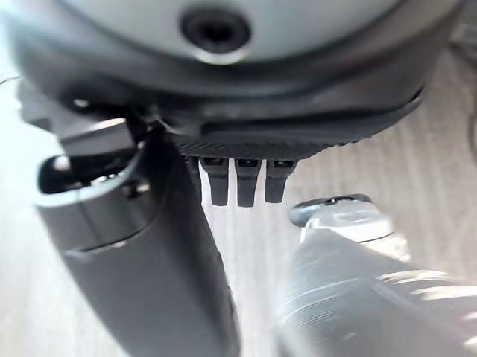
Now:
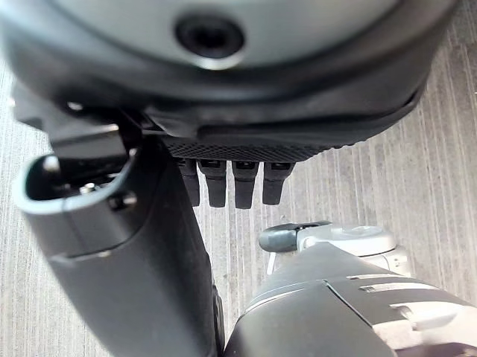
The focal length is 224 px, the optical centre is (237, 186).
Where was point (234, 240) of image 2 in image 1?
hidden
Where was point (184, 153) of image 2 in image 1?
on the gripper
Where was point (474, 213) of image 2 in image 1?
[416, 246]
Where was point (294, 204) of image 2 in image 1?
[259, 240]
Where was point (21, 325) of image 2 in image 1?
out of view
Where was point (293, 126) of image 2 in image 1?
on the gripper
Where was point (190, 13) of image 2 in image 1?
on the gripper
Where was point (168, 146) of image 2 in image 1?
on the gripper
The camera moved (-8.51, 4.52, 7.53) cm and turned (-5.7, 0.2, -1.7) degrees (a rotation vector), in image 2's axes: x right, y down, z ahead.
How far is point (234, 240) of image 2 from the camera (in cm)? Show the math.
Same point in image 1: hidden, so can't triangulate
Depth ≈ 60.0 cm
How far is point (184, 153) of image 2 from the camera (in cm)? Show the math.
Same point in image 1: it moves with the camera, so can't triangulate
Depth ≈ 8.2 cm
